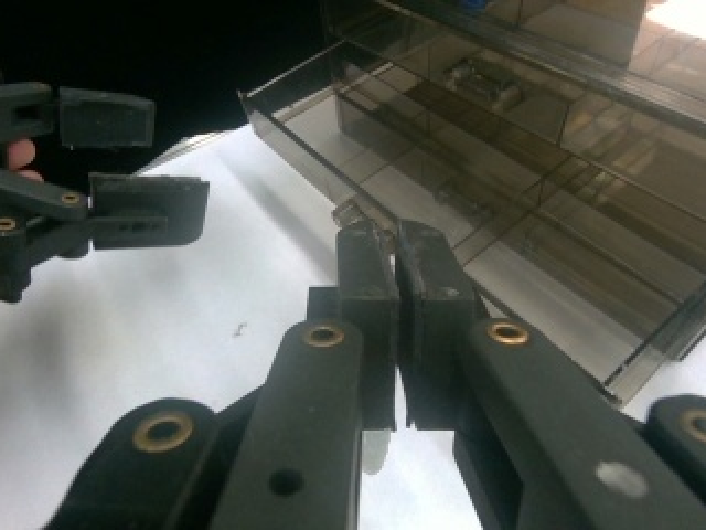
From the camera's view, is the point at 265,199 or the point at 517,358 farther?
the point at 265,199

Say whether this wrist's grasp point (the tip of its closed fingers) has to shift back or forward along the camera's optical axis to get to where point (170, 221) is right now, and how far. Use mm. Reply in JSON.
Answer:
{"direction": "forward", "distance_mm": 56}

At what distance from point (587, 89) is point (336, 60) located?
15.7 centimetres

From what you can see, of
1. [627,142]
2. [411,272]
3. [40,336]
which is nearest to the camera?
[411,272]

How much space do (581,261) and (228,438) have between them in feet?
0.670

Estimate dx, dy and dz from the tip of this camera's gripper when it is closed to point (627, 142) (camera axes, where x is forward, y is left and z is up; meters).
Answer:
(0.053, -0.086, 0.051)

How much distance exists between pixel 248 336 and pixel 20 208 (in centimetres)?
11.6

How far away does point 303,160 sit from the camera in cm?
23.4

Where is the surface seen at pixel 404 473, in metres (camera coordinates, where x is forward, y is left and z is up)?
(0.187, -0.020, -0.082)

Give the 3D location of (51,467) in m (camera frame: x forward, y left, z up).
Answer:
(0.202, 0.129, -0.086)

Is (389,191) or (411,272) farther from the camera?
(389,191)

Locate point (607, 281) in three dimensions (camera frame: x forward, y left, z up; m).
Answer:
(0.215, -0.115, -0.007)

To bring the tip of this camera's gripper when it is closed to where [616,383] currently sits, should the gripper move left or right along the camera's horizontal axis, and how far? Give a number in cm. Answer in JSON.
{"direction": "right", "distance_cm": 7.1}

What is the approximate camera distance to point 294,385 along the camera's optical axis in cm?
6.4

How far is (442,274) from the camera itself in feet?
0.283

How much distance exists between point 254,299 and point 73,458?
4.12 inches

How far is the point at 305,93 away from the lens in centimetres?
28.0

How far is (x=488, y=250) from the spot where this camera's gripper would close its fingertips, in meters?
0.150

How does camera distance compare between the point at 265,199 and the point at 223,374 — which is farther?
the point at 265,199

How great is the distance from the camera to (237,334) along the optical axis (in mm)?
234

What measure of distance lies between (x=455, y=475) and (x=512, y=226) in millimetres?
131

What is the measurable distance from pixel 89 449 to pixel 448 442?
6.06 inches

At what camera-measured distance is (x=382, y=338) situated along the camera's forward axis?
83 mm

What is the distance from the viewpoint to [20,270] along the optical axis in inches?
5.25

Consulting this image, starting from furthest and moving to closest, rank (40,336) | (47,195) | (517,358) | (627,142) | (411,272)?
1. (40,336)
2. (627,142)
3. (47,195)
4. (411,272)
5. (517,358)

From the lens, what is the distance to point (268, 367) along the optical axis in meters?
0.221

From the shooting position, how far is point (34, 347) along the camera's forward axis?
0.791 ft
